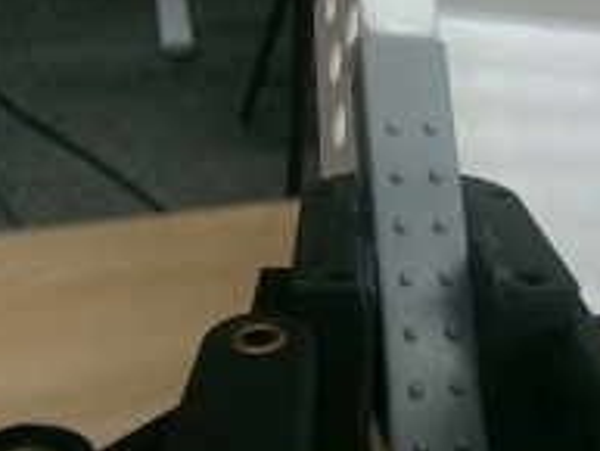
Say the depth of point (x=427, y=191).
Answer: 8.9 cm
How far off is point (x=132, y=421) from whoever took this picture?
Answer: 29.6 cm
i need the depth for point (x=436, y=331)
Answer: 8.2 cm
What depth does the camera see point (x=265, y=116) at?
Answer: 141.9 cm
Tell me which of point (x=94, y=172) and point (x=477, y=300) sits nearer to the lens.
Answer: point (x=477, y=300)
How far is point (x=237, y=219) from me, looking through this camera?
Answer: 37.9 cm
